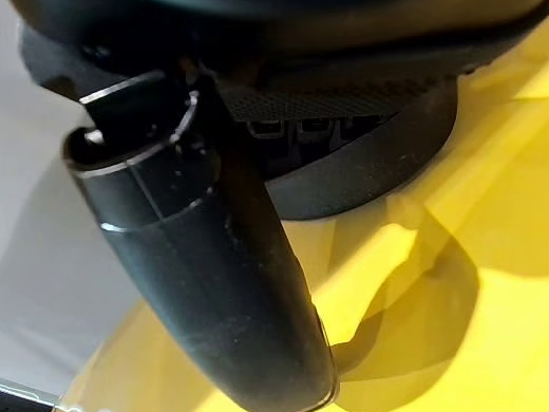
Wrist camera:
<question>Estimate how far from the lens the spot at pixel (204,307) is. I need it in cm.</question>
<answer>6.8 centimeters</answer>
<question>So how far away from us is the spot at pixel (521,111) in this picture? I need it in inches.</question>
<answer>5.3 inches</answer>
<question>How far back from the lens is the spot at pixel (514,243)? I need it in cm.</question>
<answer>11.3 centimeters</answer>
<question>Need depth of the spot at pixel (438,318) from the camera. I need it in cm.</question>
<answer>11.4 centimeters</answer>
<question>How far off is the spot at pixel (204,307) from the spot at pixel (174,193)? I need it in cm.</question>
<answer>2.6 centimeters</answer>
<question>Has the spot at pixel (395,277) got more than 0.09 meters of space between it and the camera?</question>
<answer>yes</answer>
